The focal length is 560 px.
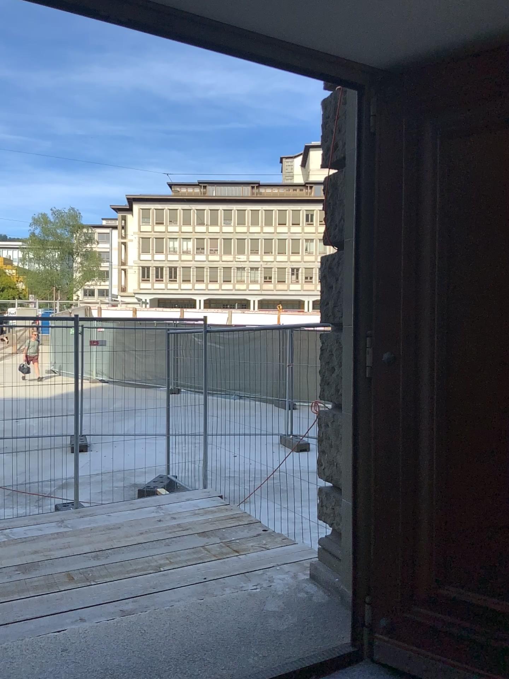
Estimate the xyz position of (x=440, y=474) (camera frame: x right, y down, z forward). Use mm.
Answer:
(848, 648, 2561)

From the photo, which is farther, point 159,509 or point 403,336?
point 159,509

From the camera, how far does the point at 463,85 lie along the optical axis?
2498 millimetres

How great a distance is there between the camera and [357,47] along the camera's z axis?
255 cm

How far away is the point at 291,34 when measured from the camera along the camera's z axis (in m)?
2.43

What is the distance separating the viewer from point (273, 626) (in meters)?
3.04

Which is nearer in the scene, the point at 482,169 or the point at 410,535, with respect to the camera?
the point at 482,169

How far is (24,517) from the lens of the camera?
4.79 m

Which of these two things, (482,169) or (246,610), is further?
(246,610)

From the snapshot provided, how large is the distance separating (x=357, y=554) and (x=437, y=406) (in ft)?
3.00

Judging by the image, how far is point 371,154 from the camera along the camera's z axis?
9.04 ft

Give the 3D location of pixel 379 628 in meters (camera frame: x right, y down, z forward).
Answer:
(0.61, 1.43, 2.73)

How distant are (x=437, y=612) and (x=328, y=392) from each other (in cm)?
139

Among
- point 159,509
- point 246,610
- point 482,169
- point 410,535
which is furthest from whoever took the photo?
point 159,509

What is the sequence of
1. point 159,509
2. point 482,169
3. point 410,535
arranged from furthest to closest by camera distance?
point 159,509 → point 410,535 → point 482,169

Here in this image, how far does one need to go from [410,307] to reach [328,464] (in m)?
1.33

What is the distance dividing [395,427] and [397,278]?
0.71 meters

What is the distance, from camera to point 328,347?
3592 millimetres

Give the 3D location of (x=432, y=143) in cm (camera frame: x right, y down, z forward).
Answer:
(82, -87, 259)

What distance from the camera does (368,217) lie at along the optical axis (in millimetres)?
2764

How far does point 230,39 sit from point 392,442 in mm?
1970

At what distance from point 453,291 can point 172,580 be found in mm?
2528

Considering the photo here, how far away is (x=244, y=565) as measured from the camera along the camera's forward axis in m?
3.89
